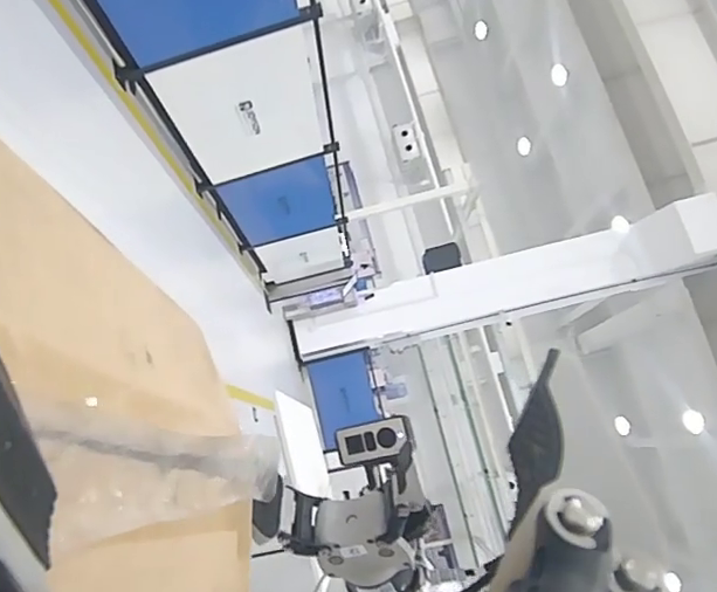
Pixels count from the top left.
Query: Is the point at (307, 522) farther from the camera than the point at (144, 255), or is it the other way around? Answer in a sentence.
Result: The point at (144, 255) is further.
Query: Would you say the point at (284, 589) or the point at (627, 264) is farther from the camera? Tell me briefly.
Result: Looks like the point at (627, 264).
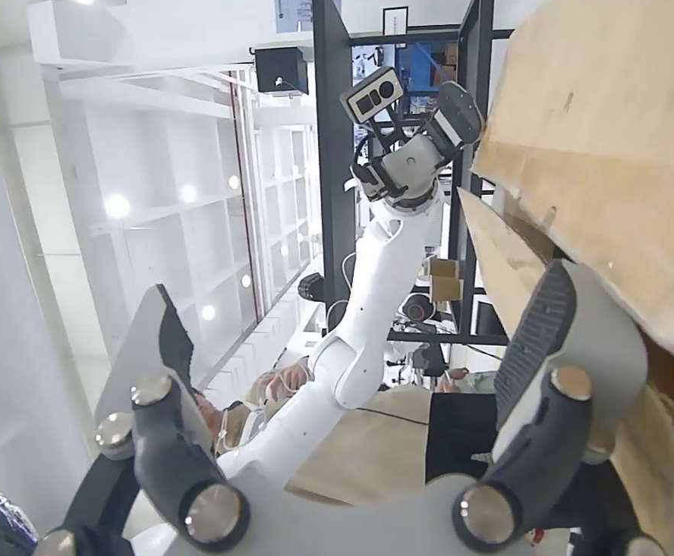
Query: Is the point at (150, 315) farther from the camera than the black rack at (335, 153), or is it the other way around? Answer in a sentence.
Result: The black rack at (335, 153) is further.
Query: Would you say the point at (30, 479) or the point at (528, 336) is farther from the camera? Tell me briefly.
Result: Looks like the point at (30, 479).
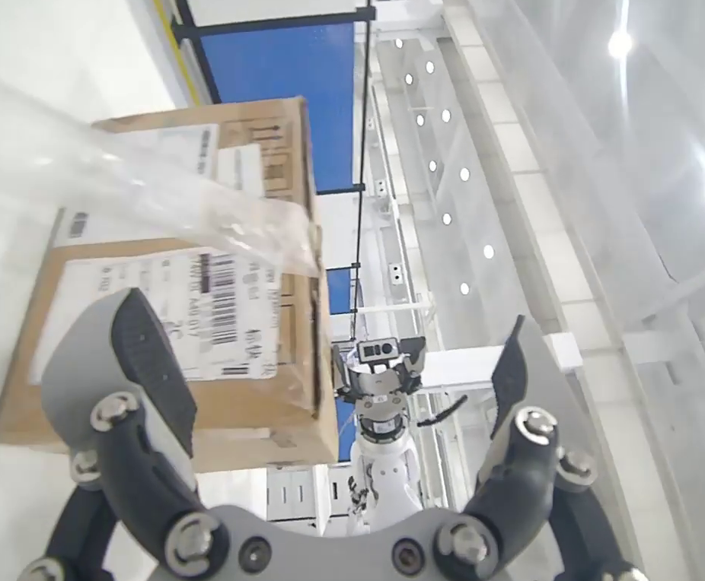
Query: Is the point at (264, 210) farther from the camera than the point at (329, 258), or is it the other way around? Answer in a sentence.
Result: The point at (329, 258) is further.
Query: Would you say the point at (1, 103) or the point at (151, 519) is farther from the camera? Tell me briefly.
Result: Looks like the point at (1, 103).
